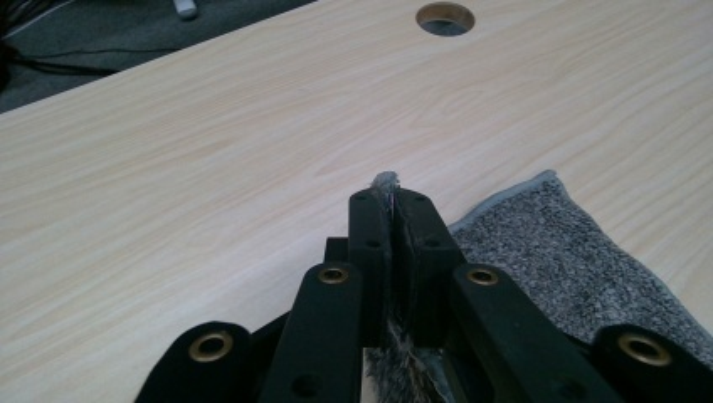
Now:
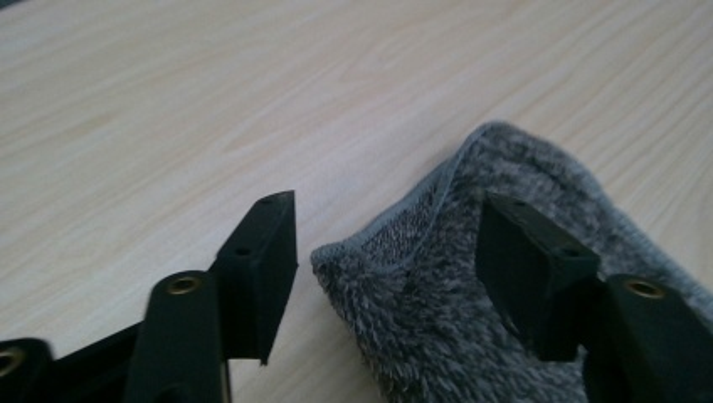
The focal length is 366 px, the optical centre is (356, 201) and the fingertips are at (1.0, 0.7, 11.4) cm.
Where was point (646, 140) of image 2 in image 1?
[678, 194]
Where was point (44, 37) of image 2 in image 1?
[183, 81]
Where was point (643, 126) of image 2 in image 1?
[675, 182]
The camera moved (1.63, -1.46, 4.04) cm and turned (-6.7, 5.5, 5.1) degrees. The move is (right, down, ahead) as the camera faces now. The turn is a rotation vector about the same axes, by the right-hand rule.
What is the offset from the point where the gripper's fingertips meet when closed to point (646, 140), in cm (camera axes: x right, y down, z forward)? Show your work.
In image 1: (678, 194)
Lens distortion: small
With the camera's turn undone = (678, 194) rotated by (6.7, -5.5, -5.1) degrees = (620, 128)
Parallax in x = 620 - 646 = -26 px
Pixels from centre = 620 - 356 = 264 px
Depth = (focal length * move right - pixels from centre * move ahead) / parallax = (366 * 1.63 - 264 * 4.04) / (-26) = (596.58 - 1066.56) / (-26) = -469.98 / (-26) = 18.1 cm
Right of the camera: about 14.5 cm
Down from the camera: about -3.1 cm
From the fingertips = (right, down, depth) - fingertips = (14.5, -3.1, 18.1) - (1.0, 0.7, 11.4) = (13.5, -3.8, 6.7) cm
Between the fingers? no
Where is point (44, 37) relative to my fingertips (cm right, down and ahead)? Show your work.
In image 1: (183, 81)
Lens distortion: small
With the camera's turn undone = (183, 81) rotated by (6.7, -5.5, -5.1) degrees = (115, 43)
Parallax in x = 115 - 44 = 71 px
Pixels from centre = 115 - 356 = -241 px
Depth = (focal length * move right - pixels from centre * move ahead) / parallax = (366 * 1.63 - (-241) * 4.04) / 71 = (596.58 - (-973.64)) / 71 = 1570.22 / 71 = 22.1 cm
Right of the camera: about -19.0 cm
Down from the camera: about -10.0 cm
From the fingertips = (right, down, depth) - fingertips = (-19.0, -10.0, 22.1) - (1.0, 0.7, 11.4) = (-20.0, -10.7, 10.7) cm
Between the fingers? no
